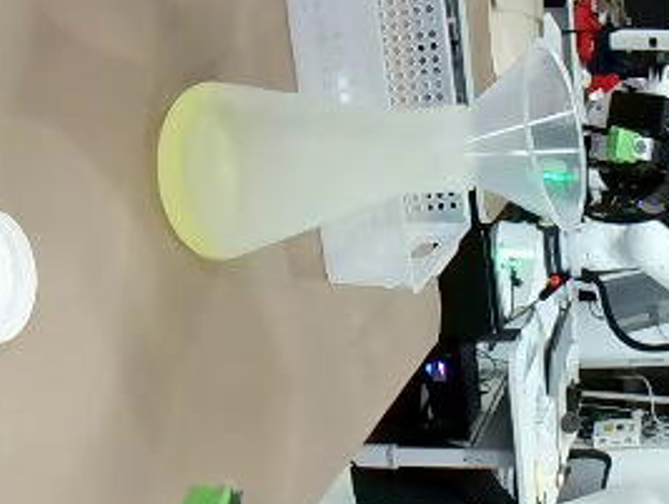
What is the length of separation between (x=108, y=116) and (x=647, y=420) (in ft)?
16.29

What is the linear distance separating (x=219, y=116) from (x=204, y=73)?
0.06m

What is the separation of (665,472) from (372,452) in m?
3.01

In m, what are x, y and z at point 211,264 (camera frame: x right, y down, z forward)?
(-0.075, 0.008, 0.550)

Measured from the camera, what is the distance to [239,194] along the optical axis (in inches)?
19.71

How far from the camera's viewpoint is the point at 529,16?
2.43 metres

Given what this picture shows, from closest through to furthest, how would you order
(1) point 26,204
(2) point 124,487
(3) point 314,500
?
(1) point 26,204, (2) point 124,487, (3) point 314,500

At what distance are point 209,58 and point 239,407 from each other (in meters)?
0.22

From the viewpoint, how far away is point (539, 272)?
2056mm

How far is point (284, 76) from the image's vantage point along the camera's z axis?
0.66m

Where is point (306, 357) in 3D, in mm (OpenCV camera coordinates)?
(-21, 78, 672)

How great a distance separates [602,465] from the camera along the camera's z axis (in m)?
4.49

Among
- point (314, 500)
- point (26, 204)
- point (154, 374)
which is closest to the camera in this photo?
point (26, 204)

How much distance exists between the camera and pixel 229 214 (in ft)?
1.67

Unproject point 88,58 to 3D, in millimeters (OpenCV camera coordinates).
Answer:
(-125, -95, 438)

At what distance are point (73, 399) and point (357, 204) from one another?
0.589ft

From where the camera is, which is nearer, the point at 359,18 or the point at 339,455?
the point at 359,18

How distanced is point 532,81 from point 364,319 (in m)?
0.37

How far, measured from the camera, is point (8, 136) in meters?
0.38

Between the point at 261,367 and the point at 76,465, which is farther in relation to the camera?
the point at 261,367

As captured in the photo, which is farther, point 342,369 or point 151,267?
point 342,369

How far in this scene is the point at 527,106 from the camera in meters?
0.46

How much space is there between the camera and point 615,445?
4.89m
